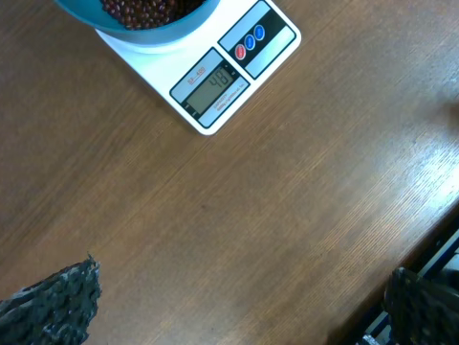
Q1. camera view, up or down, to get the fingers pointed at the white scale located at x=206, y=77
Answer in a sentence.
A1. In my own camera frame, to point at the white scale located at x=206, y=77 I have to go up.

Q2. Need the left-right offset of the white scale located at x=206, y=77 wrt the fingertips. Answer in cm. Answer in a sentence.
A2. Compared with the fingertips, the white scale located at x=206, y=77 sits off to the side by 4.4cm left.

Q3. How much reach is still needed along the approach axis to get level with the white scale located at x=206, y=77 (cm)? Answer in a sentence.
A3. Counting only the direction the gripper points, the white scale located at x=206, y=77 is ahead of the jaw tips by 26.5cm.

